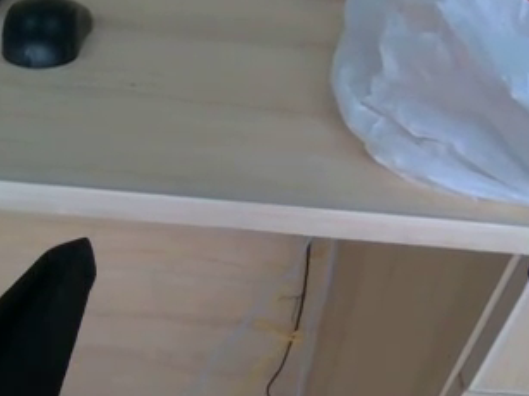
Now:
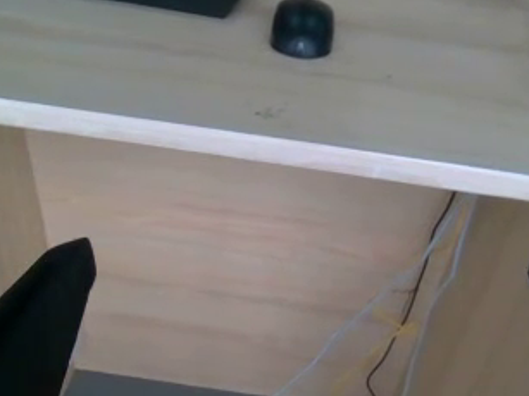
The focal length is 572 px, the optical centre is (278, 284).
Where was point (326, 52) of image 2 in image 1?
[68, 59]
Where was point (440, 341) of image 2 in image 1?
[325, 350]
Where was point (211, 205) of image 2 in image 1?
[72, 220]
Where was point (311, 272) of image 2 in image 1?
[192, 284]
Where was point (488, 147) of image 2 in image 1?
[209, 167]
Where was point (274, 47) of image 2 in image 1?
[4, 56]
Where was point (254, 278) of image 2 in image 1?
[133, 292]
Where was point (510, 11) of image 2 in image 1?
[326, 1]
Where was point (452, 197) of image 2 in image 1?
hidden
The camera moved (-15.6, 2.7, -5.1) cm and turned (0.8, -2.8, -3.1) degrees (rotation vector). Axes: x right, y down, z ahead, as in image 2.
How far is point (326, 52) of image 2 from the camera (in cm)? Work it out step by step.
In image 1: (68, 59)
Lens distortion: small
Corrected for the turn = (68, 59) rotated by (-0.8, 2.8, 3.1) degrees = (112, 62)
Parallax in x = 112 - 326 = -214 px
Pixels from centre = 112 - 278 = -166 px
Depth = (focal length · move right - pixels from centre · move ahead) / parallax = (572 · (-15.6) - (-166) · (-5.1)) / (-214) = (-8923.2 - 846.6) / (-214) = -9769.8 / (-214) = 45.7 cm
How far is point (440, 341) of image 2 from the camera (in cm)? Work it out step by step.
In image 1: (325, 350)
Lens distortion: small
Corrected for the turn = (325, 350) rotated by (-0.8, 2.8, 3.1) degrees = (349, 362)
Parallax in x = 349 - 440 = -91 px
Pixels from centre = 349 - 278 = 71 px
Depth = (focal length · move right - pixels from centre · move ahead) / parallax = (572 · (-15.6) - 71 · (-5.1)) / (-91) = (-8923.2 - (-362.1)) / (-91) = -8561.1 / (-91) = 94.1 cm
